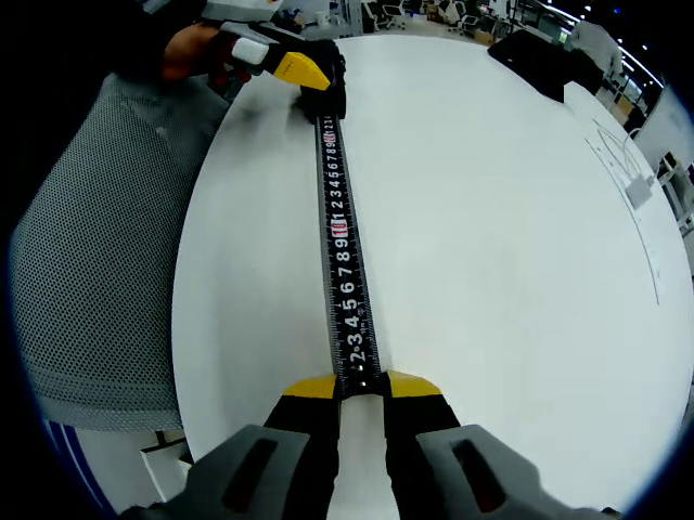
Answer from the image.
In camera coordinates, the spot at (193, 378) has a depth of 5 inches.
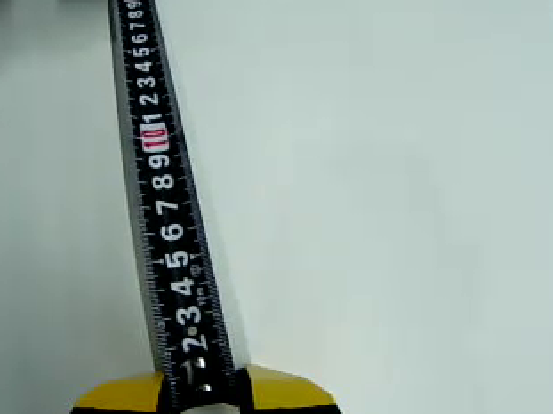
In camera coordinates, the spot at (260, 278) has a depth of 5 inches.
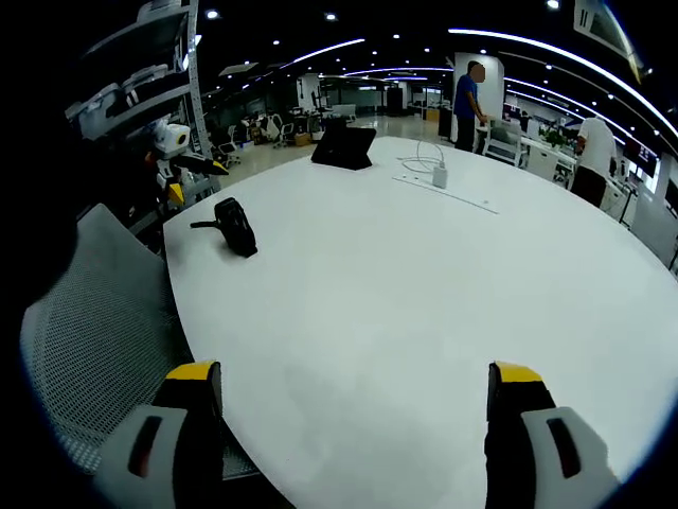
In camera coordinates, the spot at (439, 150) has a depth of 34 inches.
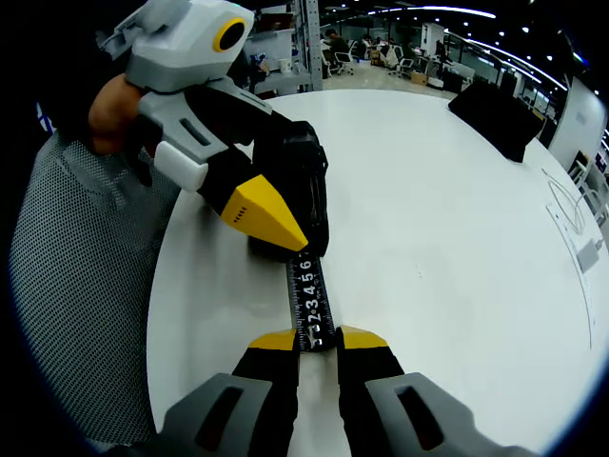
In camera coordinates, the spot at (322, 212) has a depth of 5 inches.
